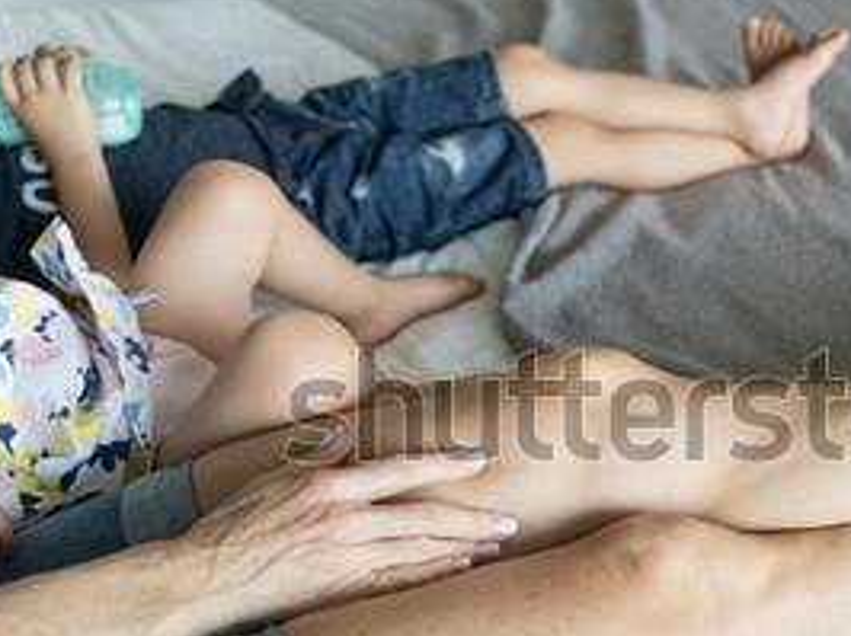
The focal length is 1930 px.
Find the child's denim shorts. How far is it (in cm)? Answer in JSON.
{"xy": [398, 155], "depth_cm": 165.2}
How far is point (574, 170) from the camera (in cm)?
170.8
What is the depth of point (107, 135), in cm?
154.1
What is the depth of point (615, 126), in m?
1.773
